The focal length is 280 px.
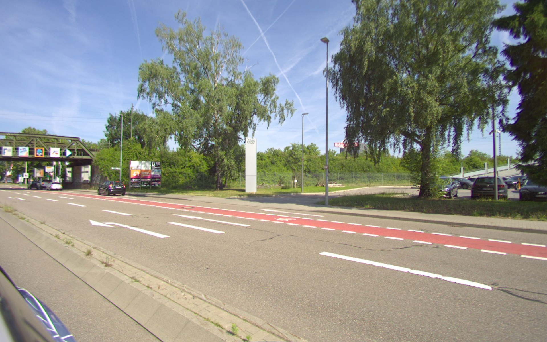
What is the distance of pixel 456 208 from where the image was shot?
1377 centimetres

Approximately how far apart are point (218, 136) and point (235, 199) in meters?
11.6

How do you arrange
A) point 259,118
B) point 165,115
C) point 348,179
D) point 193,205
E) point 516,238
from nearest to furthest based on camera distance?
point 516,238 → point 193,205 → point 165,115 → point 259,118 → point 348,179

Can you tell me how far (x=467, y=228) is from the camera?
33.5ft

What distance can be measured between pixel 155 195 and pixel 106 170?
60.9 feet

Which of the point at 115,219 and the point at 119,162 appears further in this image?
the point at 119,162

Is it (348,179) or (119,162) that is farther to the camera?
(348,179)

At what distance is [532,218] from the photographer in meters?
11.5

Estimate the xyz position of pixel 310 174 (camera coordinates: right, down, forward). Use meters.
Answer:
(7.18, 0.71, 49.68)

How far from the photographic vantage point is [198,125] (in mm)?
26685

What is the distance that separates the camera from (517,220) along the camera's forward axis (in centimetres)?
1117

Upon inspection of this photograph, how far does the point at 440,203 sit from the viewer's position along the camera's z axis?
48.6ft

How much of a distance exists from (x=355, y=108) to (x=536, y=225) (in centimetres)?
946

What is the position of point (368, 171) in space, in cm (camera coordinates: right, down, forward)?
(1849, 29, 5297)

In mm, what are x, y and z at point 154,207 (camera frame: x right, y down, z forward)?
(-6553, 2102, 16292)

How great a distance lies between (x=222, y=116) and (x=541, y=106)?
26.3 metres

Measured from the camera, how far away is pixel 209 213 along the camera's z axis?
44.7 feet

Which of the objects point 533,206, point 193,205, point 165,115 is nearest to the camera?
point 533,206

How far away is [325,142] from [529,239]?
10.9m

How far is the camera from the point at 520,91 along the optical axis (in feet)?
42.3

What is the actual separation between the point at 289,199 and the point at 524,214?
15340mm

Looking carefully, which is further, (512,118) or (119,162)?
(119,162)

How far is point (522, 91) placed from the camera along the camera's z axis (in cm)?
1274
